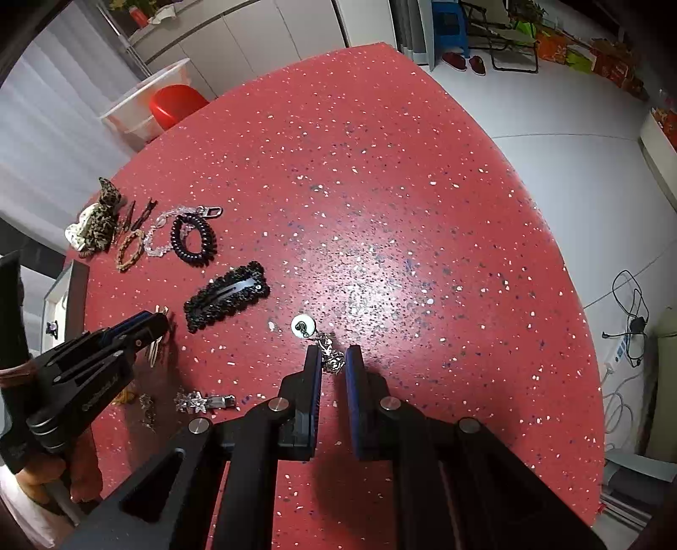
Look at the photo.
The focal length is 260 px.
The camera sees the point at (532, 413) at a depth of 4.4 in.
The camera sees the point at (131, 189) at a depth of 12.0 in.
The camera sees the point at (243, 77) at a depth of 44.8 in.
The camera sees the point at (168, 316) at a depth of 7.9 in.
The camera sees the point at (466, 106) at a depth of 34.8 in.
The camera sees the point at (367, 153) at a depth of 7.8 in.
